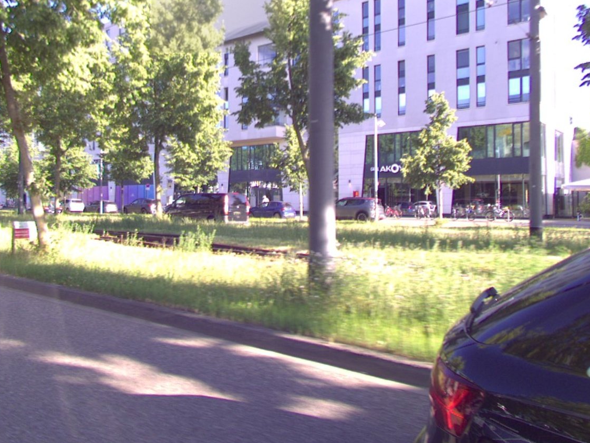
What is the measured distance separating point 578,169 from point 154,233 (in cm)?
4092

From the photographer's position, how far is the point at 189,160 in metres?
39.0

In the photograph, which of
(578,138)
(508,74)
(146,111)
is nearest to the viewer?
(146,111)

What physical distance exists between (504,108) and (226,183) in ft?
93.8

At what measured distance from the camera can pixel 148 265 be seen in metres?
9.96

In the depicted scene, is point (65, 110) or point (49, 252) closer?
point (49, 252)

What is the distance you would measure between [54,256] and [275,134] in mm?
40923

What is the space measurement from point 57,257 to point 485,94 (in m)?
37.2

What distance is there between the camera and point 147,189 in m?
59.3

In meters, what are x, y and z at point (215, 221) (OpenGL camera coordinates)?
(-3.20, 0.02, -20.89)

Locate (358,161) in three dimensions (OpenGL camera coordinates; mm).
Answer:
(5564, 5162, -46868)

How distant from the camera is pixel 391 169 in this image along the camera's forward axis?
45.0m

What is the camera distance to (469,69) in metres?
41.1

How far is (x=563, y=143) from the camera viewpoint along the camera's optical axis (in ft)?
151

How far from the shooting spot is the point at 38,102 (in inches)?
1080

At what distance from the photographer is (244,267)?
1025 centimetres

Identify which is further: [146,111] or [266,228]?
[146,111]

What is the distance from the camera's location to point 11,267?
29.7ft

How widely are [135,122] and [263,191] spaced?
93.7 feet

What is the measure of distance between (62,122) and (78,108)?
2.71m

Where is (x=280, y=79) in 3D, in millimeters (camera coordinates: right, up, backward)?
(-550, 5212, -19516)

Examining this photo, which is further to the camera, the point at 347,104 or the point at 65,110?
the point at 65,110

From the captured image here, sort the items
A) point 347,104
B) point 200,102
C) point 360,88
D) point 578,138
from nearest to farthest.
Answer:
point 347,104
point 360,88
point 200,102
point 578,138
